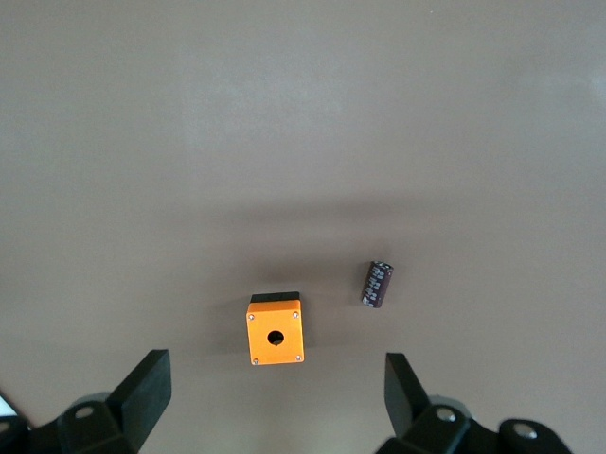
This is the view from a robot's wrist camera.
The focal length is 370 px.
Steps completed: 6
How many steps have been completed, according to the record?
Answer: 6 steps
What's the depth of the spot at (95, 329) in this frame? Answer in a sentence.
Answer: Seen from the camera, the spot at (95, 329) lies at a depth of 54.7 cm.
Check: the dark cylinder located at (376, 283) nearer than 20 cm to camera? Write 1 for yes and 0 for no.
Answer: 0
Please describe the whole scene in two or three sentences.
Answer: A plain, greyish surface fills most of the view, with soft shadows near its centre. An orange box with a black base, screws at its corners and a dark round hole rests on it, and a small dark cylinder with light markings lies to its right. Two black gripper fingers reach in from the lower left and lower right.
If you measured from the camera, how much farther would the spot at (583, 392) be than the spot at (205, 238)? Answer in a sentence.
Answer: From the viewpoint, the spot at (583, 392) is farther than the spot at (205, 238) by approximately 8.4 cm.
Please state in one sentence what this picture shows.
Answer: The picture shows an orange and black box with a round hole in its face and a small dark cylinder with pale markings on a plain greyish surface, with black gripper fingers at the lower edge.
